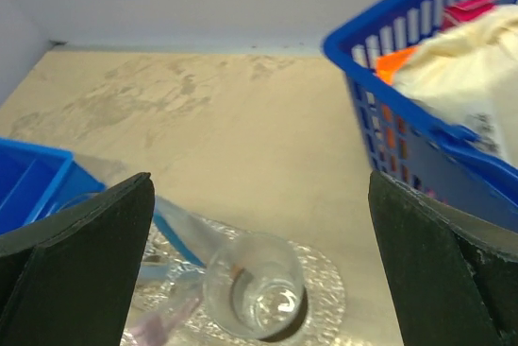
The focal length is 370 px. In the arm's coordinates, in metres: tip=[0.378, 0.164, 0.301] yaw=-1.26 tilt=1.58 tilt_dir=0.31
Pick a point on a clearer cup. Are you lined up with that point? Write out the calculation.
Clearer cup: at (235, 289)
Where the gripper would land, going straight down: (335, 336)
Error right in the image ≈ -0.083 m
Error up in the image ≈ 0.030 m
Image right, in the arm's axes = (cos(yaw), sin(yaw)) = (cos(-1.26), sin(-1.26)) = (0.306, -0.952)
Image up, in the arm's axes = (-sin(yaw), cos(yaw)) = (0.952, 0.306)
Move = error right × image right + error up × image up = -0.083 × (0.306, -0.952) + 0.030 × (0.952, 0.306) = (0.003, 0.088) m
New position = tip + move = (0.378, 0.164) + (0.003, 0.088) = (0.381, 0.252) m
Length of the move = √(0.003² + 0.088²) = 0.088 m
Lined up (within 0.02 m)? 0.088 ≥ 0.02, so no
